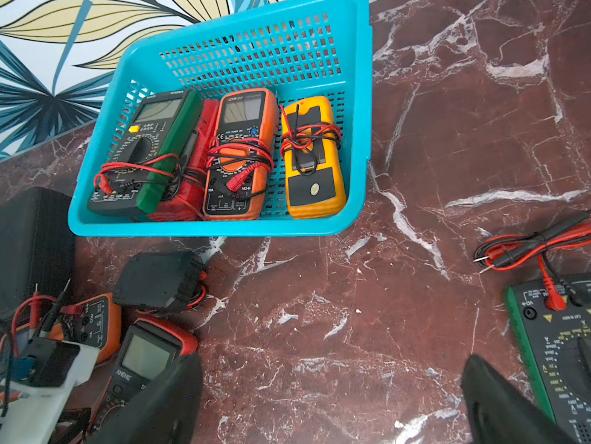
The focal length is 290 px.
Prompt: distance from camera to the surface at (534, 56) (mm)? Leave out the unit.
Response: 304

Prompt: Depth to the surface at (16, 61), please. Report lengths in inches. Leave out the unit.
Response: 20.0

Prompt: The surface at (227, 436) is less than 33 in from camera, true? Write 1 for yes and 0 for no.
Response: 1

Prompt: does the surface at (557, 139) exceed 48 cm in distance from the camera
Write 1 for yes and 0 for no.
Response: 0

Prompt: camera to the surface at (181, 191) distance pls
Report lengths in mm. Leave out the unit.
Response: 370

